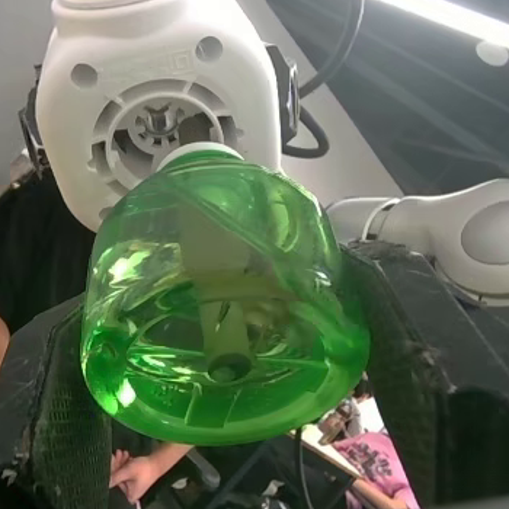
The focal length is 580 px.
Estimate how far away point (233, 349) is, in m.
0.09
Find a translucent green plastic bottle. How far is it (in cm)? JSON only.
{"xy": [226, 333], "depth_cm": 8.5}
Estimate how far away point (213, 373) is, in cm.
8.8
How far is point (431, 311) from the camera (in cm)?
7.2
